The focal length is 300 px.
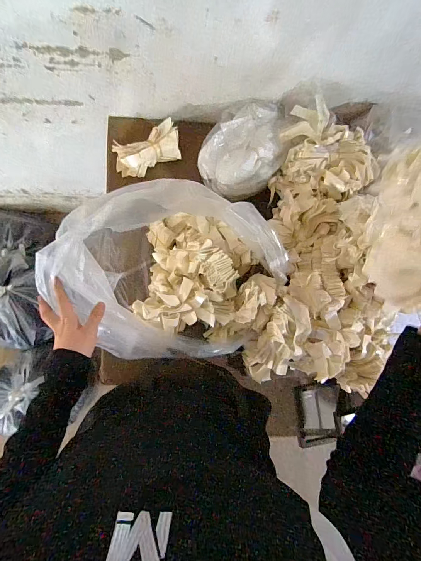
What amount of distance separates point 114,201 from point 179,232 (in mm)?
275

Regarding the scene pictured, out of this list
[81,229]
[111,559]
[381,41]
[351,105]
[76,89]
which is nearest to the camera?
[111,559]

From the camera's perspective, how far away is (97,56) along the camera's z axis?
0.61 metres

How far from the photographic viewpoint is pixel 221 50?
60.9cm

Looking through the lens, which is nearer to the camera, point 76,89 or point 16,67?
point 16,67

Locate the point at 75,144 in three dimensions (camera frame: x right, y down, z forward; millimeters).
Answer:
(-403, -407, 891)

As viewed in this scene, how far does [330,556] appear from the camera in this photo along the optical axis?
0.663 feet

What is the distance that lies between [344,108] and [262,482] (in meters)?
0.87

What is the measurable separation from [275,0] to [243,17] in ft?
0.20

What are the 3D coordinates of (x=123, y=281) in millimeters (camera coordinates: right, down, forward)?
(-213, 1, 725)

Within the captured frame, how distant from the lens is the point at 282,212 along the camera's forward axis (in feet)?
2.29

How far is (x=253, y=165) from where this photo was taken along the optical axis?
71.2 centimetres

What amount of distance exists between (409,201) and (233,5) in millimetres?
489

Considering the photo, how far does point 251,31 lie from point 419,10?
312mm

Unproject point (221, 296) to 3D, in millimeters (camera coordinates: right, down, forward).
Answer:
(25, 36, 662)

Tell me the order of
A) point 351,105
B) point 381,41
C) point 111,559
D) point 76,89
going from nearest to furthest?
point 111,559 < point 381,41 < point 76,89 < point 351,105

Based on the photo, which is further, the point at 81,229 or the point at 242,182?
the point at 242,182

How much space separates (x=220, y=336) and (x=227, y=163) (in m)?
0.41

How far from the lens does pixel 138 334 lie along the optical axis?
0.59 m

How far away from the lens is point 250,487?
42.4 cm

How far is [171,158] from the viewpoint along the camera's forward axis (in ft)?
2.50

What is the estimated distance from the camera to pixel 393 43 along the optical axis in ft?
2.01

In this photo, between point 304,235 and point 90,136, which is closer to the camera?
point 304,235
